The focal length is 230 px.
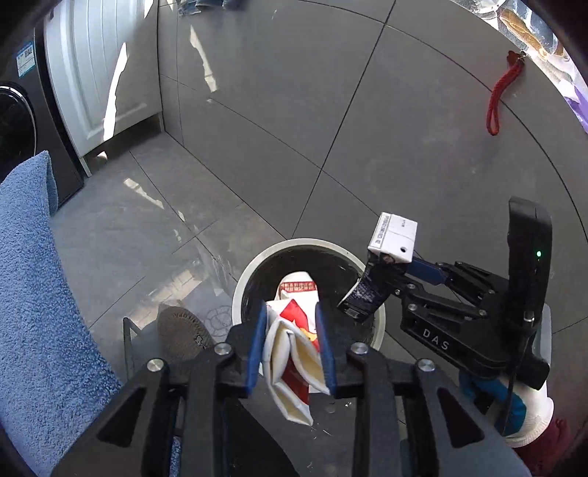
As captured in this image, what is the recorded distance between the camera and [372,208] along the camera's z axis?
1.282 feet

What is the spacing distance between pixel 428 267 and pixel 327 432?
54.5 cm

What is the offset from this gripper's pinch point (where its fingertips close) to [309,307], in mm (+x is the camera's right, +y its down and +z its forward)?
(12, 2, 3)

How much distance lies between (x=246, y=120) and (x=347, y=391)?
0.537 meters

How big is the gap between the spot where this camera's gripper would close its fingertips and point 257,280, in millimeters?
238

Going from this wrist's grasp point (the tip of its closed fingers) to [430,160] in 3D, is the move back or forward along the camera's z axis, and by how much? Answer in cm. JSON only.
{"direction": "forward", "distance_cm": 12.6}

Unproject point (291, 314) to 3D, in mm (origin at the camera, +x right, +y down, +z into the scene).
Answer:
(1, 39, 126)

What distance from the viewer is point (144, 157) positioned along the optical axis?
2.358ft

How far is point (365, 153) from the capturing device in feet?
1.080

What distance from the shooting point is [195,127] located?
2.044 feet

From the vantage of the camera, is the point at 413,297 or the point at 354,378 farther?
the point at 413,297

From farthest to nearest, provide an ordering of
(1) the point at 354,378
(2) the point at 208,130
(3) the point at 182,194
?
(3) the point at 182,194, (2) the point at 208,130, (1) the point at 354,378

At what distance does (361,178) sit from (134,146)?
0.934 m

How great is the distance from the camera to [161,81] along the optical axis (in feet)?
1.885

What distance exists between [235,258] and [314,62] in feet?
1.690

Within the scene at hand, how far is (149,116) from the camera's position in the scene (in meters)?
0.677

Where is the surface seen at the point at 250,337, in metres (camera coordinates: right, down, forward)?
(-0.017, 0.037, 0.086)

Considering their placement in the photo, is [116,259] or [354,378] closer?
[354,378]

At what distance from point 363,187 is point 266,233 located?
14.39 inches

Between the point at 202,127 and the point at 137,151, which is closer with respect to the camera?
the point at 202,127

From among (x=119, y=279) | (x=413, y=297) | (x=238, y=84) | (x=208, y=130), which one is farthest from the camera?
(x=208, y=130)

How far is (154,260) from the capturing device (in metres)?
0.558

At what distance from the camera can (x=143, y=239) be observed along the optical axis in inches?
22.71

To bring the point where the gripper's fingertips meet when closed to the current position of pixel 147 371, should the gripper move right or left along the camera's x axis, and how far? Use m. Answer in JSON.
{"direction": "left", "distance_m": 0.050}

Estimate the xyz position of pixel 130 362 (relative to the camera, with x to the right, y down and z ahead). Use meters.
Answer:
(-0.310, 0.222, 0.311)

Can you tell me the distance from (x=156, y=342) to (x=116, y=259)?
0.911 feet

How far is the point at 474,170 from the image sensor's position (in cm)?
21.2
